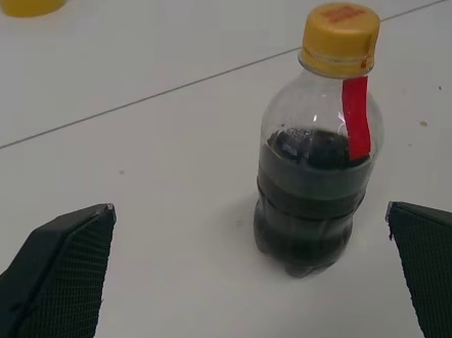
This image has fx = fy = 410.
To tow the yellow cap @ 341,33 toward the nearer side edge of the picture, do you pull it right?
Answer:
yes
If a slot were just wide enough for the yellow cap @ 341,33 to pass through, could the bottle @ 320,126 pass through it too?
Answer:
no
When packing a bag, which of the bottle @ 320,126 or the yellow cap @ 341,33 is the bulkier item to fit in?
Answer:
the bottle
